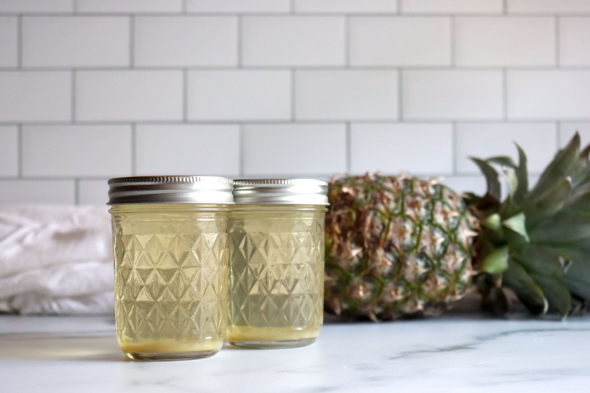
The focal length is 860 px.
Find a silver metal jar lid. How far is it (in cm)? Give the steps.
Pixel: (170, 190)
Edges: (109, 190), (232, 189)
Size in pixels = √((232 - 109)² + (190 - 189)²) = 123 px
True size ≈ 6.9 cm
Distance from the camera = focal length · true size / size in pixels = 860 · 6.9 / 123 = 48.2 cm
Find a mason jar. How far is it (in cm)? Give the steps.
Pixel: (170, 264)
Edges: (170, 176), (170, 358)
Size in pixels = 358 - 176 = 182 px
True size ≈ 10.4 cm
Distance from the camera = focal length · true size / size in pixels = 860 · 10.4 / 182 = 49.1 cm
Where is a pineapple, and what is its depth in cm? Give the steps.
Pixel: (395, 247)
Edges: (325, 249), (469, 243)
Size in pixels = √((469 - 325)² + (249 - 243)²) = 144 px
True size ≈ 10.6 cm
Distance from the camera = focal length · true size / size in pixels = 860 · 10.6 / 144 = 63.3 cm
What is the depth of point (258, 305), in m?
0.529
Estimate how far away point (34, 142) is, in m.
0.862
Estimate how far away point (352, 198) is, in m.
0.635
